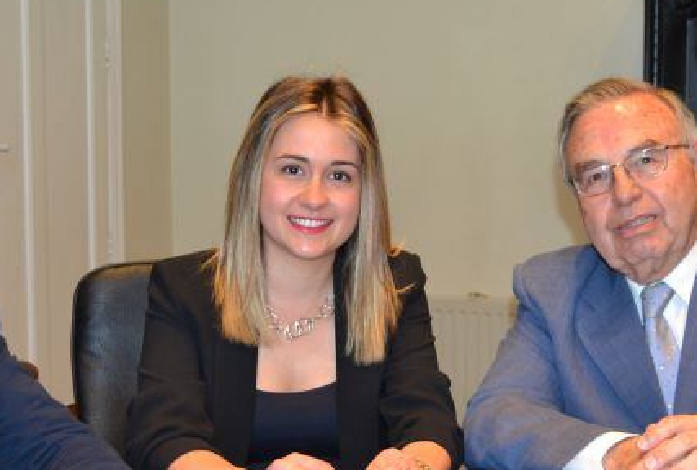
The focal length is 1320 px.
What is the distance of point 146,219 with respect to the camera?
5767 mm

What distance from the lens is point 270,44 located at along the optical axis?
18.7ft

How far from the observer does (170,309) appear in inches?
88.0

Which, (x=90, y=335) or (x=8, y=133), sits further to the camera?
(x=8, y=133)

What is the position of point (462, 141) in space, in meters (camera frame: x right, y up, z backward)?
(0.46, 0.38, -5.31)

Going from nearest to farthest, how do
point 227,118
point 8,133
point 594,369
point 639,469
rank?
point 639,469, point 594,369, point 8,133, point 227,118

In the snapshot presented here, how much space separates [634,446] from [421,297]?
0.77 m

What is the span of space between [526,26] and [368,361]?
10.3 ft

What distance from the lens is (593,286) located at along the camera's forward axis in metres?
2.24

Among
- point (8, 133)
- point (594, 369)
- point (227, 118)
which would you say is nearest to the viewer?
point (594, 369)

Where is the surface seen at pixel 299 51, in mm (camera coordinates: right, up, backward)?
(-209, 781, -5651)

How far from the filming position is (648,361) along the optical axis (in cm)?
211

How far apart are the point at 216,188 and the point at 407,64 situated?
41.8 inches

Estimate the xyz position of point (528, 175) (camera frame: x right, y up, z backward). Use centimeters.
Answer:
(71, 23, -520)

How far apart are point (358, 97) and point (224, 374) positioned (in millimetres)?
559

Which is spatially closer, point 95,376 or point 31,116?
point 95,376

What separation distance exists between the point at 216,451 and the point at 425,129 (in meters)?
3.40

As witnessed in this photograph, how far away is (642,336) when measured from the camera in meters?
2.12

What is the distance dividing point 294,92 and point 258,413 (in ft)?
1.88

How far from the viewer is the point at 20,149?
16.3 feet

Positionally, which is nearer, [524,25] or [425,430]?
[425,430]

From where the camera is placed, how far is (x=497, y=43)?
5227mm

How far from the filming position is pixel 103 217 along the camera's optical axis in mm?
5511
